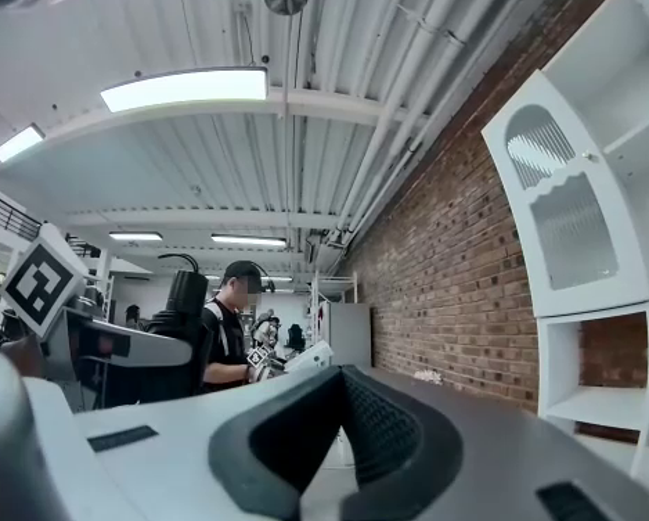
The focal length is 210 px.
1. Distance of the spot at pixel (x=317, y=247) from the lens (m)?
3.80 m.
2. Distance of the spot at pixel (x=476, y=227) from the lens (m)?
0.94 m.
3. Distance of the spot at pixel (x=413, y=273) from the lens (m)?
1.60 m.
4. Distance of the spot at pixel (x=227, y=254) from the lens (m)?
4.51 m.
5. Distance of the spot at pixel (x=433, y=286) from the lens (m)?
1.31 m.
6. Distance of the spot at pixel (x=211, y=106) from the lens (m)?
1.20 m.
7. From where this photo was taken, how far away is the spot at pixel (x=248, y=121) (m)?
1.62 m.
